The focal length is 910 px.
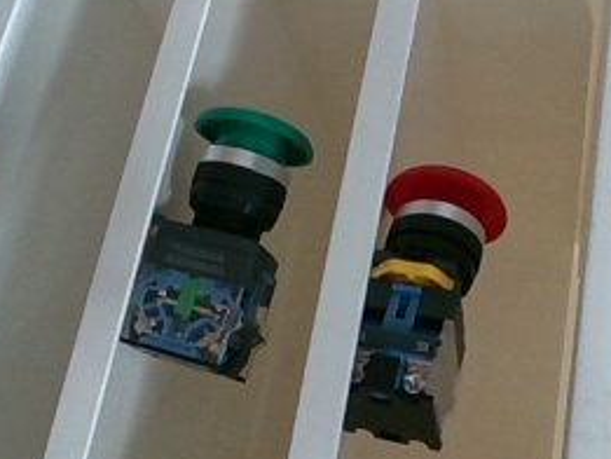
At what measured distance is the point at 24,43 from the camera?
0.31 metres

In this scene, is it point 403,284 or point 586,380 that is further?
point 403,284

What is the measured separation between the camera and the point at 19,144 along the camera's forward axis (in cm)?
30.6

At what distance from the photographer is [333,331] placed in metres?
0.23

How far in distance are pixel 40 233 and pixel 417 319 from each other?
5.47 inches

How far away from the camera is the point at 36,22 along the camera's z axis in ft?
1.01

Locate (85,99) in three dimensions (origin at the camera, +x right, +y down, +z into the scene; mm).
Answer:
(-79, -47, 328)

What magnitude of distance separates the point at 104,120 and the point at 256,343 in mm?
110

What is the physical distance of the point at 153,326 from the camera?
26.1cm

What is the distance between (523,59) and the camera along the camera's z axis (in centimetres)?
33.0

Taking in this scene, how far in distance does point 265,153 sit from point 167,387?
76mm

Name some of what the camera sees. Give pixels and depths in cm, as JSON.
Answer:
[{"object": "red-capped button", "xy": [436, 284], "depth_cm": 24.7}, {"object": "green-capped button", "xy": [225, 244], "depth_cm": 26.5}]

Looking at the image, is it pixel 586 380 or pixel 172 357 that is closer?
pixel 586 380

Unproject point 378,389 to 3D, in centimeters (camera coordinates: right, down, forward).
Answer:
(1.9, 4.2, 23.5)

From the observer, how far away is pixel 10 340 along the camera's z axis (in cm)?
29.9

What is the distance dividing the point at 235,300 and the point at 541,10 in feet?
0.49

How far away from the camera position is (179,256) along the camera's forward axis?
0.871 feet

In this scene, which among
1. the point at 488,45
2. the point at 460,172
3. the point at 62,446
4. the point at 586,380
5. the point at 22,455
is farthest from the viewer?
the point at 488,45
